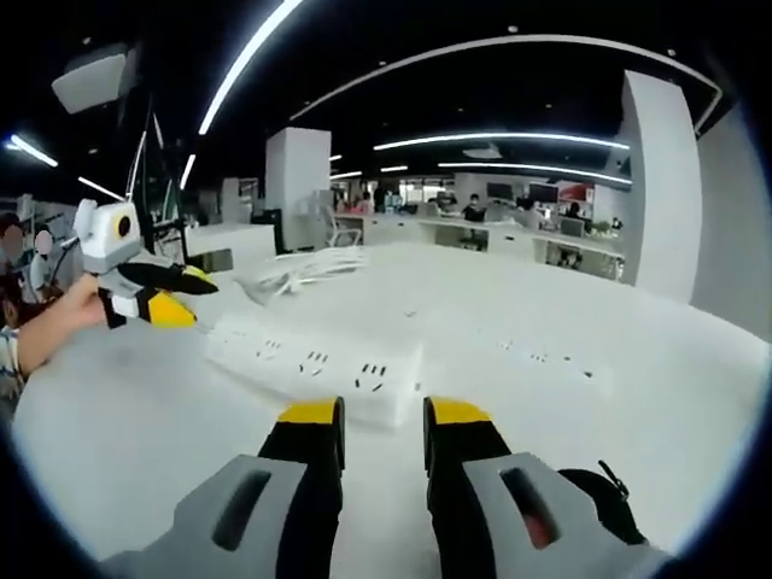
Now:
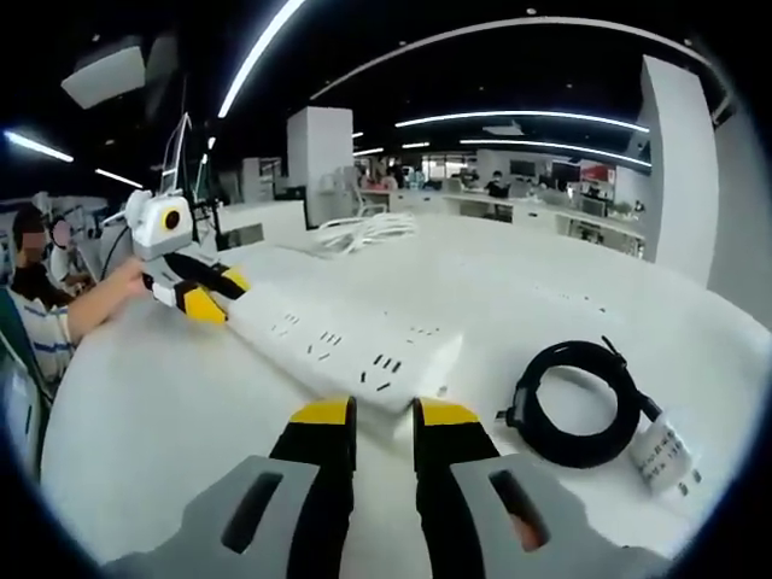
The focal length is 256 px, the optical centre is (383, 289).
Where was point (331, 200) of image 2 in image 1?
[305, 225]
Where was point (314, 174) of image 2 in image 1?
[290, 197]
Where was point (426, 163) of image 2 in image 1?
[403, 187]
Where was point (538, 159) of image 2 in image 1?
[515, 181]
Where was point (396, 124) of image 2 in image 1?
[374, 147]
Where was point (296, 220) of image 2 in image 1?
[265, 246]
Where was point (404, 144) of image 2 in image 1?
[382, 167]
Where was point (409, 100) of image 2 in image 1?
[388, 123]
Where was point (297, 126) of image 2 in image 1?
[275, 147]
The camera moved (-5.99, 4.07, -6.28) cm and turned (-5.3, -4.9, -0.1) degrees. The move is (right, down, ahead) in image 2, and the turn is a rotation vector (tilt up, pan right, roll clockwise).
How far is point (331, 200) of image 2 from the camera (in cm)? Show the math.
Same point in image 1: (305, 225)
Lens distortion: small
Corrected for the turn = (305, 225) rotated by (5.3, 4.9, 0.1) degrees = (327, 201)
Parallax in x = 327 − 331 = -4 px, too small to triangulate
Depth by eye ≈ 432.6 cm
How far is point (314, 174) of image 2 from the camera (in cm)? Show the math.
Same point in image 1: (290, 197)
Lens distortion: too large to triangulate
Depth by eye ≈ 410.7 cm
